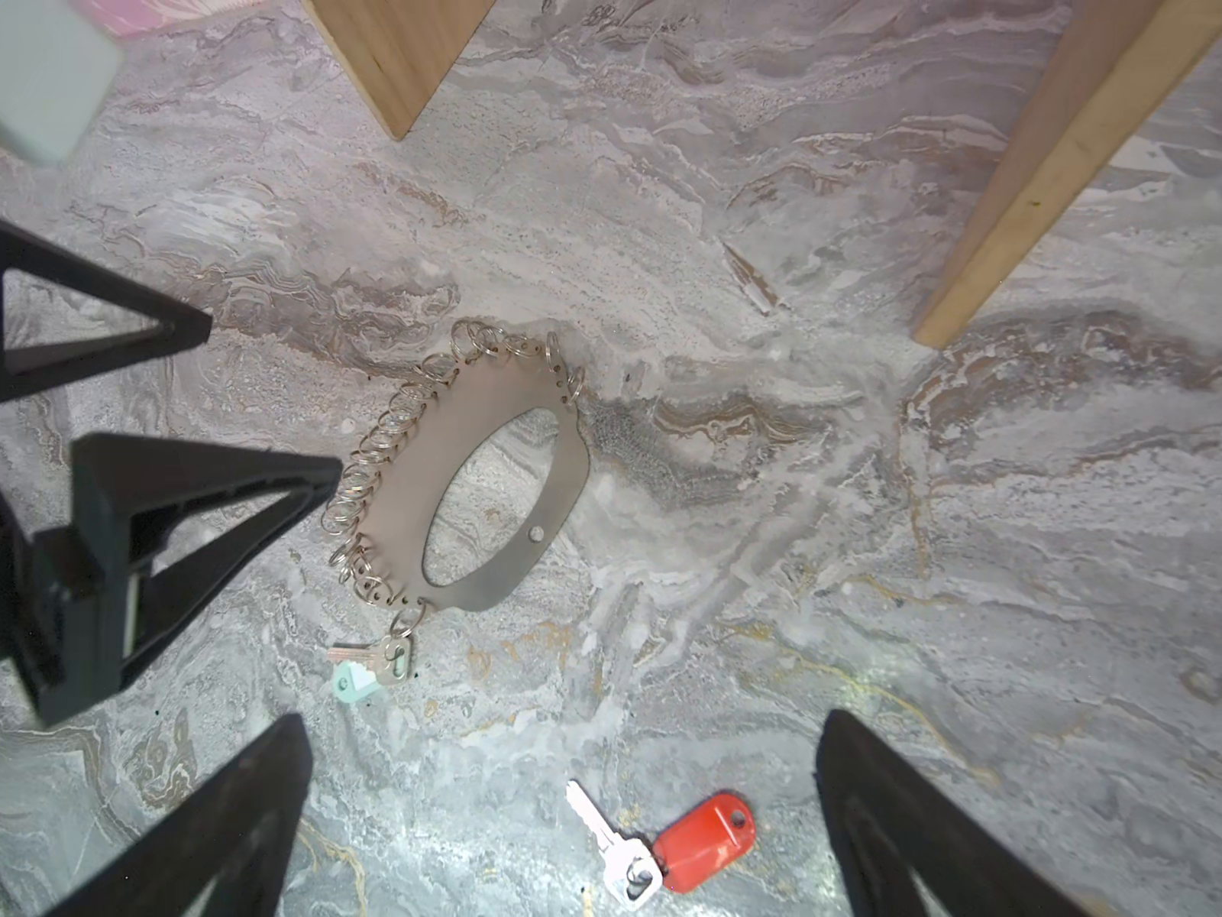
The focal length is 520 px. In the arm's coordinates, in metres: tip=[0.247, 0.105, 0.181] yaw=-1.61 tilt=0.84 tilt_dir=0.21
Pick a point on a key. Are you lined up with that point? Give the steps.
Key: at (629, 867)
Spot straight below the gripper: (647, 678)
Offset right in the image ≈ -0.013 m
Offset up in the image ≈ -0.073 m
Image right, in the arm's axes = (cos(yaw), sin(yaw)) = (cos(-1.61), sin(-1.61)) = (-0.039, -0.999)
Image up, in the arm's axes = (-sin(yaw), cos(yaw)) = (0.999, -0.039)
Move = offset right × image right + offset up × image up = -0.013 × (-0.039, -0.999) + (-0.073) × (0.999, -0.039) = (-0.072, 0.016) m
New position = tip + move = (0.247, 0.105) + (-0.072, 0.016) = (0.175, 0.121) m
Length of the move = √((-0.072)² + 0.016²) = 0.074 m
Lined up (within 0.02 m)? 0.074 ≥ 0.02, so no
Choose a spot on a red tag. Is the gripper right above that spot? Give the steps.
Red tag: at (711, 835)
Spot straight below the gripper: (647, 678)
Offset right in the image ≈ 0.023 m
Offset up in the image ≈ -0.058 m
Image right, in the arm's axes = (cos(yaw), sin(yaw)) = (cos(-1.61), sin(-1.61)) = (-0.039, -0.999)
Image up, in the arm's axes = (-sin(yaw), cos(yaw)) = (0.999, -0.039)
Move = offset right × image right + offset up × image up = 0.023 × (-0.039, -0.999) + (-0.058) × (0.999, -0.039) = (-0.059, -0.021) m
New position = tip + move = (0.247, 0.105) + (-0.059, -0.021) = (0.188, 0.084) m
Length of the move = √((-0.059)² + (-0.021)²) = 0.063 m
Lined up (within 0.02 m)? 0.063 ≥ 0.02, so no
